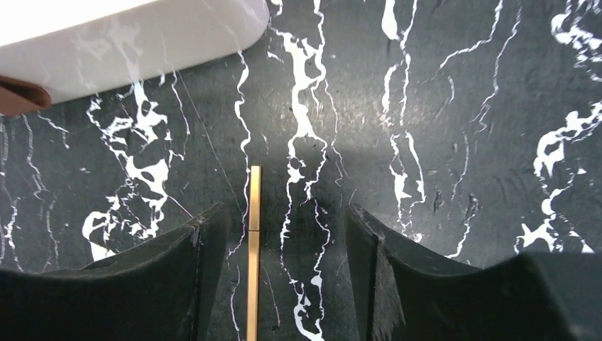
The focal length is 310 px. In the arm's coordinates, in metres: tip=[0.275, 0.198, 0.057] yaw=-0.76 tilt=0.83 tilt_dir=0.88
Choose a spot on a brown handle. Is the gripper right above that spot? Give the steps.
Brown handle: pixel (23, 96)
Where the gripper would land: (293, 198)
Gap right in the picture ≈ -0.132 m
Gap up in the picture ≈ 0.058 m
Picture right, in the arm's axes = (cos(yaw), sin(yaw)) = (cos(-0.76), sin(-0.76)) = (0.725, -0.689)
Picture up, in the arm's axes = (-sin(yaw), cos(yaw)) = (0.689, 0.725)
Move = gap right × picture right + gap up × picture up = -0.132 × (0.725, -0.689) + 0.058 × (0.689, 0.725) = (-0.056, 0.133) m
Target = tip + move = (0.275, 0.198) + (-0.056, 0.133) = (0.219, 0.331) m
Distance to move = √((-0.056)² + 0.133²) = 0.144 m
Lined up (within 0.02 m)? 0.144 ≥ 0.02, so no
